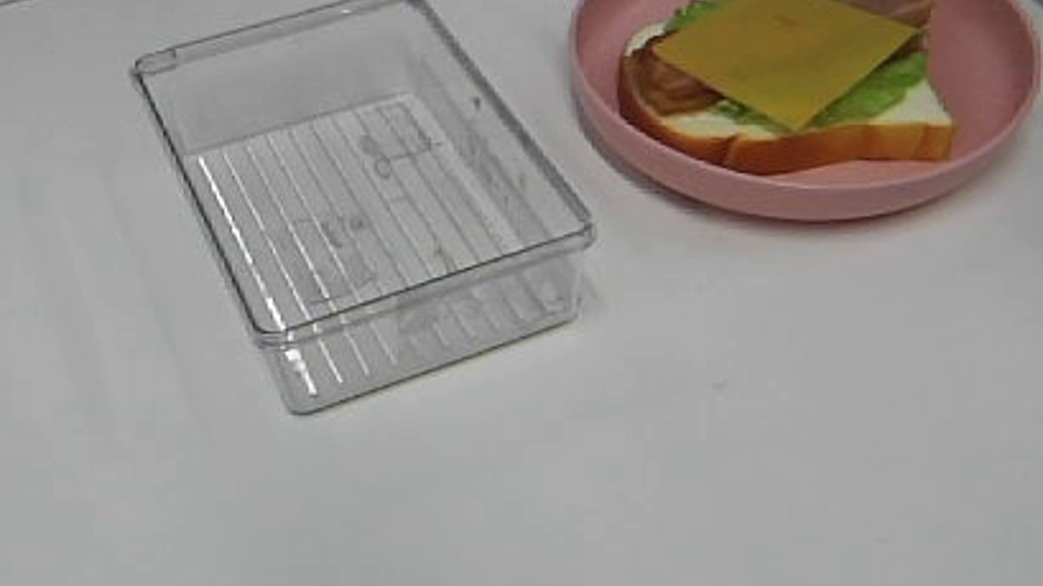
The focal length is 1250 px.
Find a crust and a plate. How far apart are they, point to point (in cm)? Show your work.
Crust: at (761, 154), depth ≈ 53.9 cm
Plate: at (980, 39), depth ≈ 58.3 cm
Difference across the image ≈ 12.5 cm
Depth difference = 58.3 - 53.9 = 4.4 cm
Distance = √(difference across the image² + depth difference²) = √(12.5² + 4.4²) = 13.3 cm
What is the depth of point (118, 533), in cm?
43.8
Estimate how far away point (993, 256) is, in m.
0.518
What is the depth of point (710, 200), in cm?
53.1
